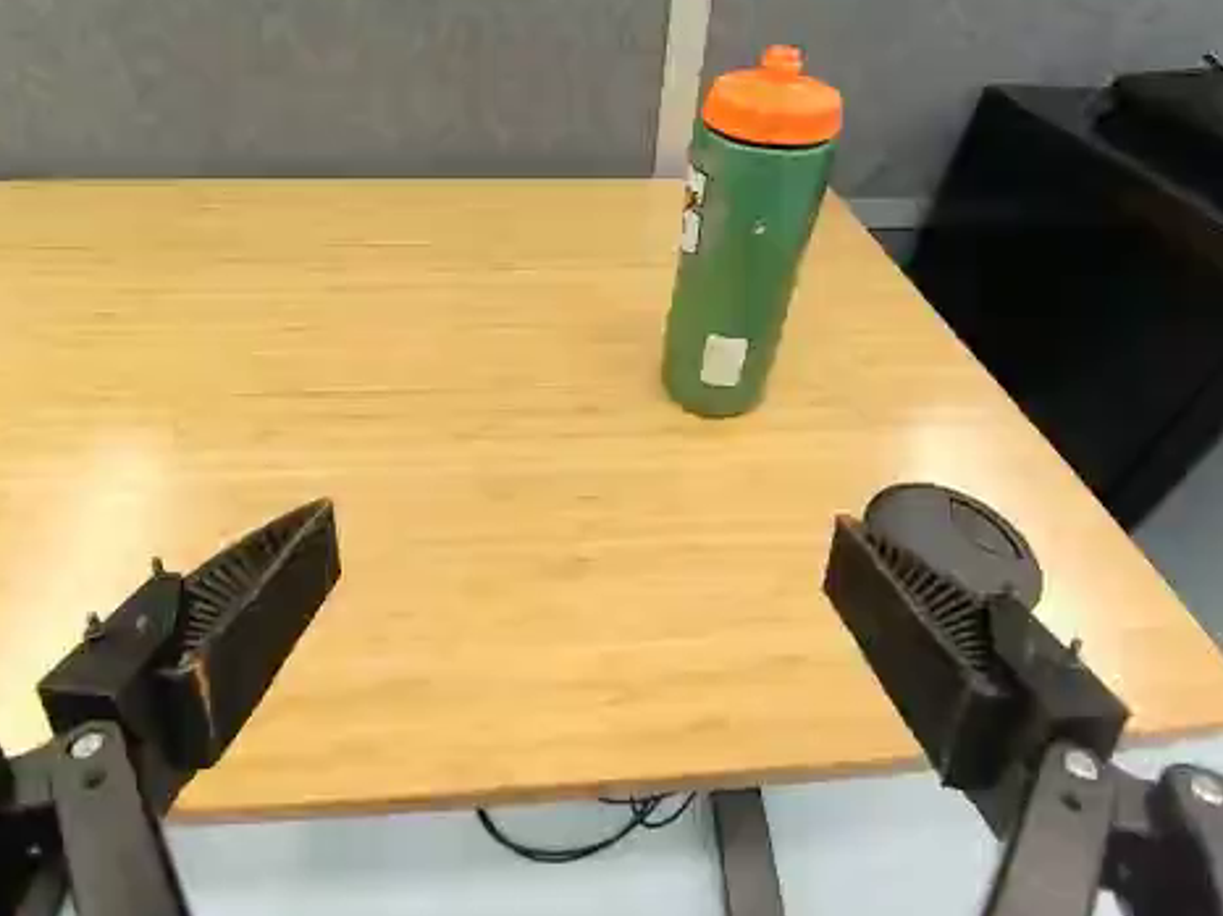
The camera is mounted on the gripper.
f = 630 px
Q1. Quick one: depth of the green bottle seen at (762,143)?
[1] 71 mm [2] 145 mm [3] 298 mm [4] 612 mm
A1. 3

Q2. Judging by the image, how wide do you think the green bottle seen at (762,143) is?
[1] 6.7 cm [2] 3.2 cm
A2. 1

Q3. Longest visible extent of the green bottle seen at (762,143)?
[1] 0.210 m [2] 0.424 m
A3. 1

